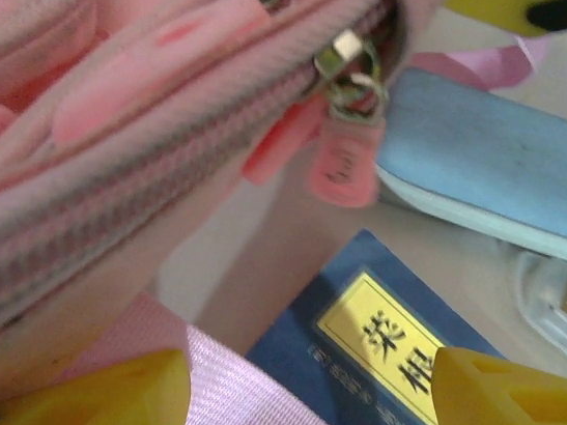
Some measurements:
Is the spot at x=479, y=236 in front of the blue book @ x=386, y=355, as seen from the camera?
Nope.

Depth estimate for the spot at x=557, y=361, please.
19.6 cm, roughly.

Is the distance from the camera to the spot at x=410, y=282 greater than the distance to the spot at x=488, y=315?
Nope.

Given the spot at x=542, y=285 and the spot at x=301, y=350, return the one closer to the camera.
The spot at x=301, y=350 is nearer the lens.

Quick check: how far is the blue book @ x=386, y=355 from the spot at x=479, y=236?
Straight line: 9.6 cm.

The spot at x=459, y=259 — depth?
Roughly 21.6 cm from the viewpoint.

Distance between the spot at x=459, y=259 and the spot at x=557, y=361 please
About 6.8 cm, straight-line.

